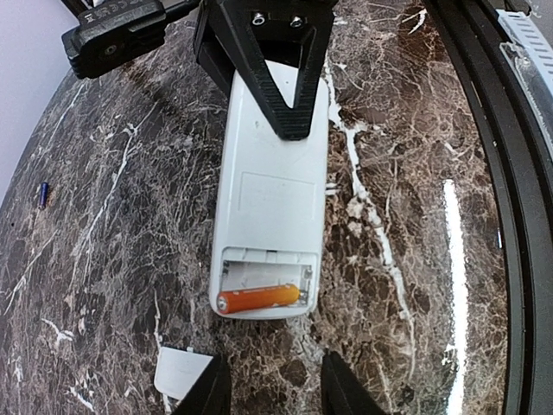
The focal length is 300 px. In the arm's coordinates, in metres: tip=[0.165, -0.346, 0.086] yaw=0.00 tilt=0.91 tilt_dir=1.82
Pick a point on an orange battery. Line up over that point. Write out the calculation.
Orange battery: pixel (240, 300)
Spot straight below the gripper: (316, 355)
Offset right in the picture ≈ -0.022 m
Offset up in the picture ≈ 0.027 m
Picture right, in the arm's axes = (cos(yaw), sin(yaw)) = (cos(0.00), sin(0.00)) = (1.000, 0.000)
Picture up, in the arm's axes = (-sin(yaw), cos(yaw)) = (0.000, 1.000)
Move = offset right × picture right + offset up × picture up = -0.022 × (1.000, 0.000) + 0.027 × (0.000, 1.000) = (-0.022, 0.027) m
Target = tip + move = (0.165, -0.346) + (-0.022, 0.027) = (0.143, -0.319) m
Length of the move = √((-0.022)² + 0.027²) = 0.035 m
Lined up to begin with (within 0.02 m)? 0.035 ≥ 0.02, so no
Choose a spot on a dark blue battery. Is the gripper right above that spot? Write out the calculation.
Dark blue battery: pixel (45, 186)
Spot straight below the gripper: (316, 355)
Offset right in the picture ≈ -0.356 m
Offset up in the picture ≈ 0.186 m
Picture right, in the arm's axes = (cos(yaw), sin(yaw)) = (cos(0.00), sin(0.00)) = (1.000, 0.000)
Picture up, in the arm's axes = (-sin(yaw), cos(yaw)) = (0.000, 1.000)
Move = offset right × picture right + offset up × picture up = -0.356 × (1.000, 0.000) + 0.186 × (0.000, 1.000) = (-0.356, 0.186) m
Target = tip + move = (0.165, -0.346) + (-0.356, 0.186) = (-0.191, -0.160) m
Length of the move = √((-0.356)² + 0.186²) = 0.402 m
Lined up (within 0.02 m)? 0.402 ≥ 0.02, so no
